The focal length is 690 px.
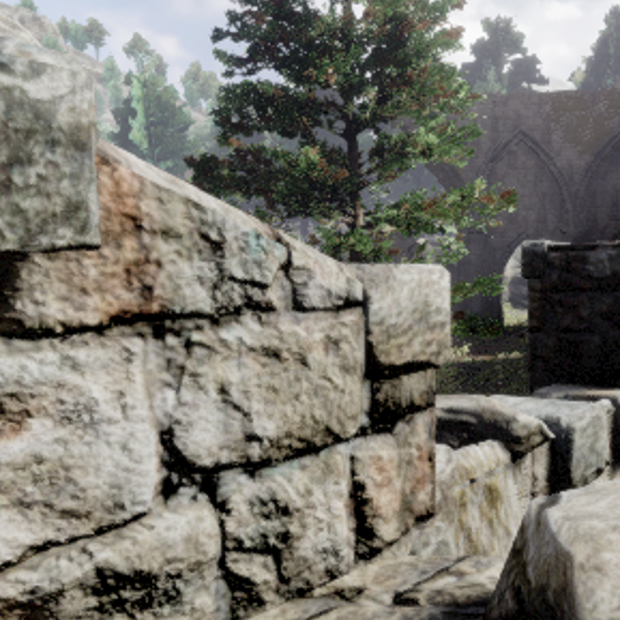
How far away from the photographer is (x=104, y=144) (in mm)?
1235

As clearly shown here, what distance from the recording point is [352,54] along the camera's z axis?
44.0 ft

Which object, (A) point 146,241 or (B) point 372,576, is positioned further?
(B) point 372,576

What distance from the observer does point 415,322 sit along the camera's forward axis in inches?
73.3

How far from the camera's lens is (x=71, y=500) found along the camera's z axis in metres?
1.15

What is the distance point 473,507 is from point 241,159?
13012mm

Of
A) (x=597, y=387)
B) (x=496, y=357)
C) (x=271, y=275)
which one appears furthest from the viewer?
(x=496, y=357)

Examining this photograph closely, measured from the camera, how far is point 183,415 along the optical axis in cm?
132

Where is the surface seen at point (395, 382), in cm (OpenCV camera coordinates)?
(24, 20, 184)

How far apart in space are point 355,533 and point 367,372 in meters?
0.41

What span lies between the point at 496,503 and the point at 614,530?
88.9 inches

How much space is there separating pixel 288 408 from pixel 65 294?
1.76 ft

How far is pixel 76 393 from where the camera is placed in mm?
1167

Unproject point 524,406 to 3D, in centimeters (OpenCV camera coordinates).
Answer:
(127, 57, 388)

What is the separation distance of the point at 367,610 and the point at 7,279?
0.88 metres

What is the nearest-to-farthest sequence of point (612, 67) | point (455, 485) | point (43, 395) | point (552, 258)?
1. point (43, 395)
2. point (455, 485)
3. point (552, 258)
4. point (612, 67)

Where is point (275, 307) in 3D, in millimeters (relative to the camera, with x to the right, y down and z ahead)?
(-61, 3, 1497)

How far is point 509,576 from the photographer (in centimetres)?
104

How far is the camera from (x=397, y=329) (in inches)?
70.9

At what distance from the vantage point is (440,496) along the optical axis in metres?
2.41

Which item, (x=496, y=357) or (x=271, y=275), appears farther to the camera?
(x=496, y=357)

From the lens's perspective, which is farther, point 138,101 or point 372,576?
point 138,101

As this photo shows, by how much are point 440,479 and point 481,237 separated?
83.9 feet
